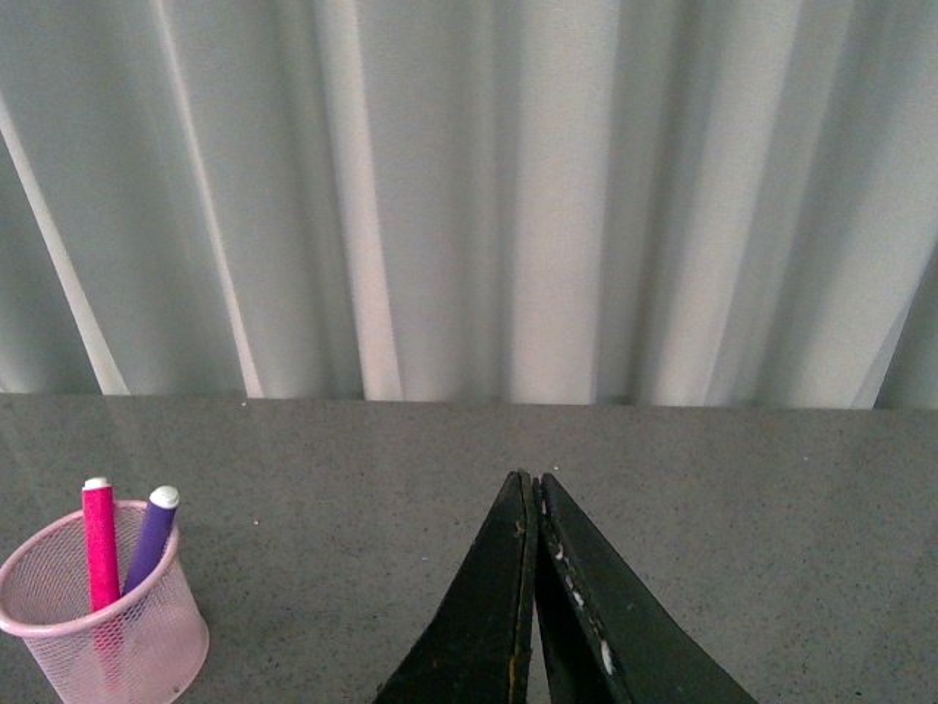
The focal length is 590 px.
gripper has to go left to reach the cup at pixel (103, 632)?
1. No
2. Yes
2. Yes
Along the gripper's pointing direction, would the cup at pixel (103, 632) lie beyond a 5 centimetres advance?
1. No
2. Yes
2. Yes
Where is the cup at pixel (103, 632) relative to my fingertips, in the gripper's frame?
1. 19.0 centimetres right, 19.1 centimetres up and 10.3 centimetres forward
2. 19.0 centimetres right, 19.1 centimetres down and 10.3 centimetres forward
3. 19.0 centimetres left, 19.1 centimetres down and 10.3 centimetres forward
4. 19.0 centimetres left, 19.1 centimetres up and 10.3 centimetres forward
3. 19.0 centimetres left, 19.1 centimetres down and 10.3 centimetres forward
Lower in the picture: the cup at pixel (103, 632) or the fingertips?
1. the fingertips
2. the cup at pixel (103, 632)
2. the cup at pixel (103, 632)
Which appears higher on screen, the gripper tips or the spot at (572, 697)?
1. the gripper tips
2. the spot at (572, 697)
1. the gripper tips
